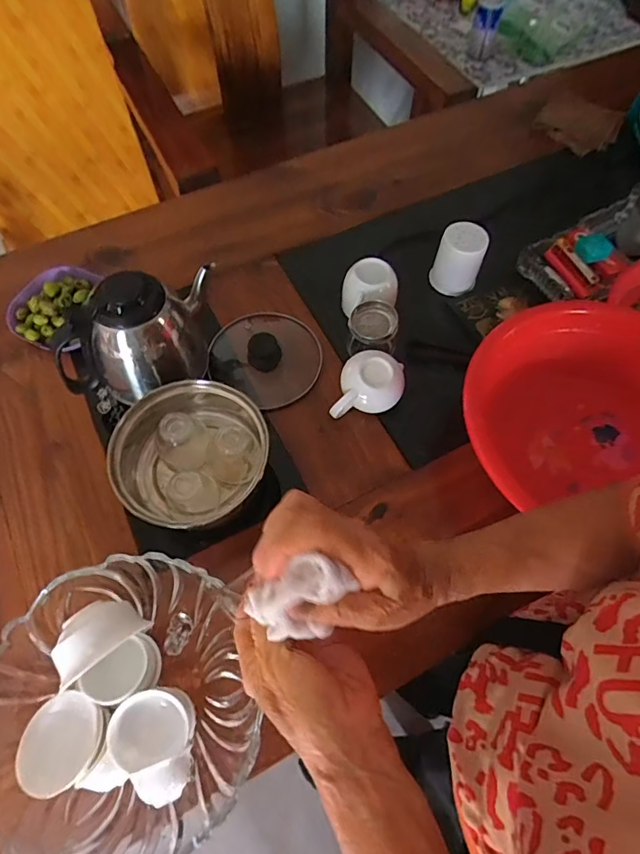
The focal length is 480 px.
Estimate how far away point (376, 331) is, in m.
0.602
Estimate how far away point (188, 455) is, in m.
0.487
